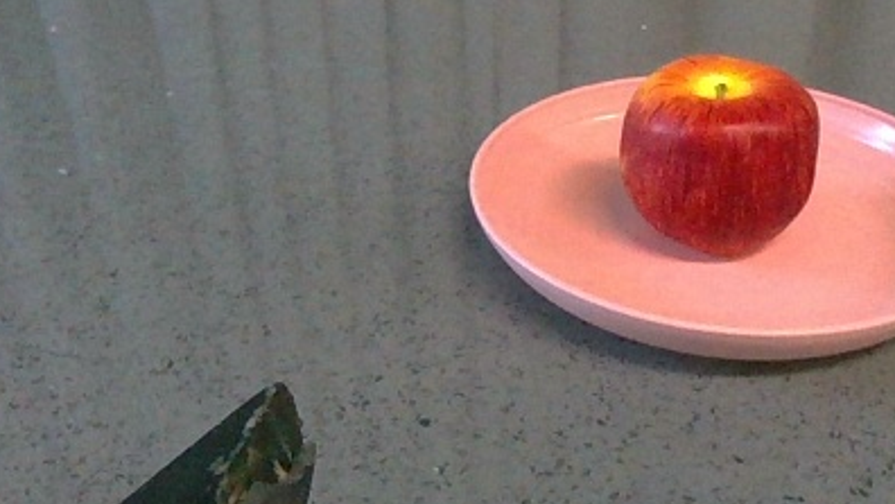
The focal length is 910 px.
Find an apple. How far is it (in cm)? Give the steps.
Pixel: (722, 127)
Edge pixels: (622, 135), (815, 174)
Apparent size = sqrt((815 - 622)**2 + (174 - 135)**2) = 197 px
Actual size ~ 6.9 cm
Depth = focal length * actual size / apparent size = 910 * 6.9 / 197 = 31.9 cm
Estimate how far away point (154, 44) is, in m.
0.548
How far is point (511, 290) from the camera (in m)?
0.323
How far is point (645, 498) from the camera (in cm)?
24.0
